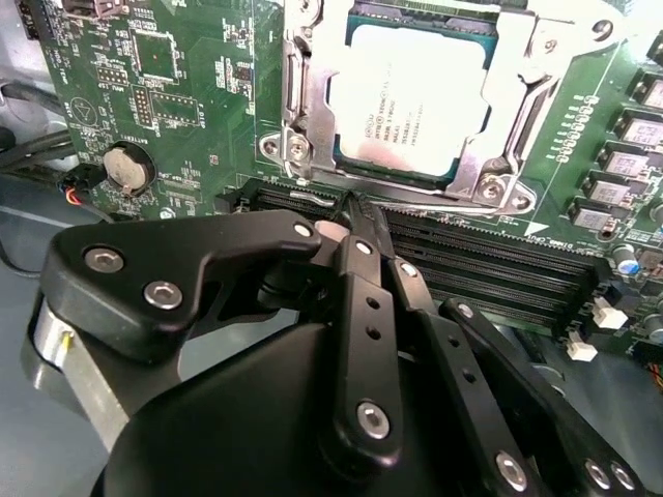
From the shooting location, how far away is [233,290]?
0.105 meters

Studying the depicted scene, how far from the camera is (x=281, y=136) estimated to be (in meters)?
0.151

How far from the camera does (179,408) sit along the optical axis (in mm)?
60

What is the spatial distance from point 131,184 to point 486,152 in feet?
0.490

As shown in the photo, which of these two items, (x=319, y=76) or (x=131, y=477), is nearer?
(x=131, y=477)

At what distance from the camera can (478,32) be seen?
114 mm

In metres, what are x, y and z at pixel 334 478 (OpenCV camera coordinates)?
(0.001, 0.035, 0.061)

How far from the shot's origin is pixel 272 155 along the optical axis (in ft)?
0.529

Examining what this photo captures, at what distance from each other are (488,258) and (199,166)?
126 mm

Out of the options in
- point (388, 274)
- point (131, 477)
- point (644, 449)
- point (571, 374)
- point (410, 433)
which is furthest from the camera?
point (571, 374)

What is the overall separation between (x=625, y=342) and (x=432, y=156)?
0.121 metres

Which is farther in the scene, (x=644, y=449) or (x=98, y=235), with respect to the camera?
(x=644, y=449)

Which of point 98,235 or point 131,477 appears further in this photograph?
point 98,235

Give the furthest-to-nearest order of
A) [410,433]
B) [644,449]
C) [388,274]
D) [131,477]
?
[644,449], [388,274], [410,433], [131,477]

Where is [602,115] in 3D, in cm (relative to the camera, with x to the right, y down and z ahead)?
(8.2, -3.9, 12.3)

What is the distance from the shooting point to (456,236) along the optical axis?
0.160m

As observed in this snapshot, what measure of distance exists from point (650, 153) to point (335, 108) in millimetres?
99

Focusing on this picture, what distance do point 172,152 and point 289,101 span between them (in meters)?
0.064

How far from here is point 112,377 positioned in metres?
0.066

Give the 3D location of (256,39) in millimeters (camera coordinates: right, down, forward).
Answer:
(-25, -69, 136)

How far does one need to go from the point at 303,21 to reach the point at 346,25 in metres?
0.014

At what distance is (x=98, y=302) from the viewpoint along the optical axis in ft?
0.221

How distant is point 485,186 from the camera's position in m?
0.141
